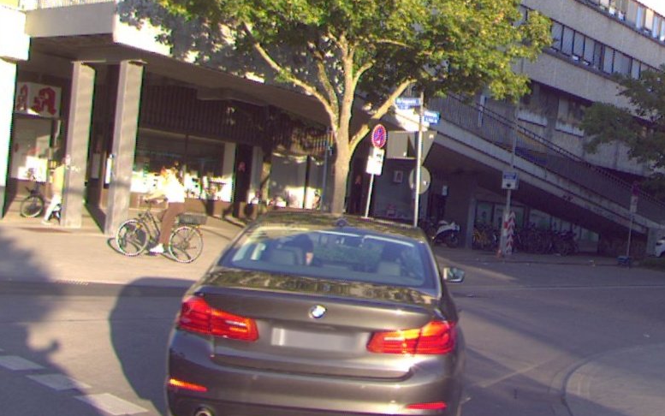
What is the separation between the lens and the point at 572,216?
39463 mm

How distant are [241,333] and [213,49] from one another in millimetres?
18458

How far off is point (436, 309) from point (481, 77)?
16558mm

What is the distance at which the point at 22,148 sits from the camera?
38981 millimetres

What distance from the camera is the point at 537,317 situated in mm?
14015

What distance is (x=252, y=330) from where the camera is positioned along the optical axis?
464 centimetres

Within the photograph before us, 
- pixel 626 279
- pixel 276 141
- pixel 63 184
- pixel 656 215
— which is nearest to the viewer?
pixel 63 184

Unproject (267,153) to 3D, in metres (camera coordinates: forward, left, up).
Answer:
(32.69, 2.23, 1.91)

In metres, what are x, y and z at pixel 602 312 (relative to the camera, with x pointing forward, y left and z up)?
(15.98, -5.30, -1.97)

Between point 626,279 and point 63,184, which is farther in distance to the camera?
point 626,279

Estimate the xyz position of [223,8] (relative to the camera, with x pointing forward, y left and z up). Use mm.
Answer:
(19297, 2194, 4118)

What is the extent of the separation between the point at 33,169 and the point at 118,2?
19991mm

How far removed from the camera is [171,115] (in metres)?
35.1

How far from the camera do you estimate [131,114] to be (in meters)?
22.2

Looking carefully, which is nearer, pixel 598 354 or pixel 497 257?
pixel 598 354

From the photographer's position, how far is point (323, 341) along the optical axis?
15.3ft

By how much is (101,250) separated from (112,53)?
599 cm

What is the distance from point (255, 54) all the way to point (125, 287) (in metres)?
10.2

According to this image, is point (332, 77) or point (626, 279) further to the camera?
point (626, 279)

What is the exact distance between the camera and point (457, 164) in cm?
3216

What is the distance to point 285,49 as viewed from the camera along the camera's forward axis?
2386cm

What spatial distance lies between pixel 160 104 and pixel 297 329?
30967mm

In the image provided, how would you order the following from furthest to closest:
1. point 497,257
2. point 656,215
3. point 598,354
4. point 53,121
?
point 656,215 → point 53,121 → point 497,257 → point 598,354
